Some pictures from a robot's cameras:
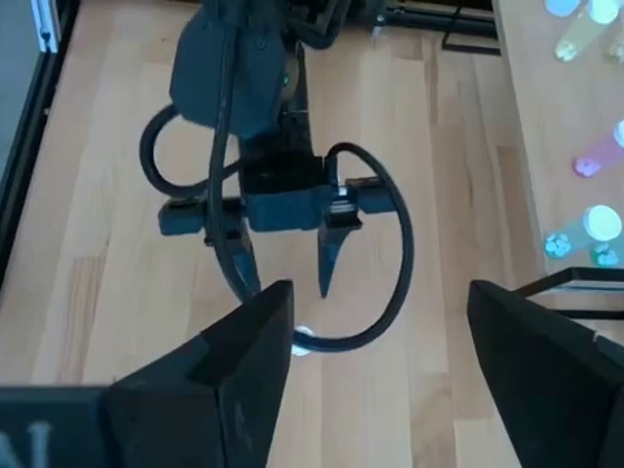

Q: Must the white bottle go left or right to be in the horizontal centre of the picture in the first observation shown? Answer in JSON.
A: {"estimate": "left"}
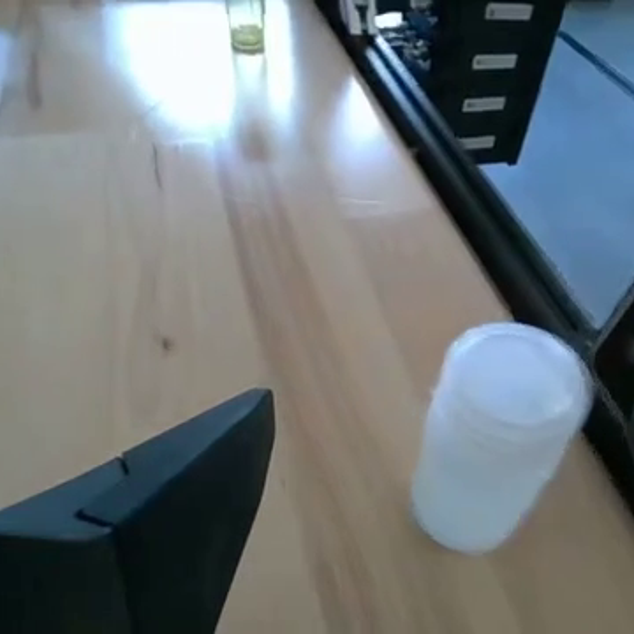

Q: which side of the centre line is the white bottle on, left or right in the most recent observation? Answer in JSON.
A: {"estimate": "right"}
